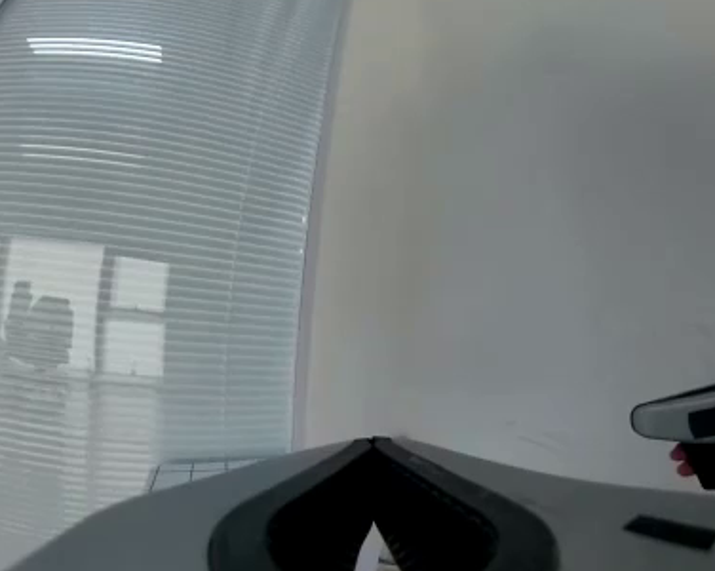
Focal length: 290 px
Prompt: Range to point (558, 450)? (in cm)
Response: Approximately 35.7 cm

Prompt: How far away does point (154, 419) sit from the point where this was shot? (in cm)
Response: Approximately 47.1 cm

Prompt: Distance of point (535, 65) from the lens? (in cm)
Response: Approximately 46.1 cm

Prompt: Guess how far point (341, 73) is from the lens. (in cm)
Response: Approximately 71.3 cm

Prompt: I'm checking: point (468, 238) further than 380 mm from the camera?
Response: Yep

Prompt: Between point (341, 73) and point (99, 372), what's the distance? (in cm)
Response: Approximately 93.0 cm

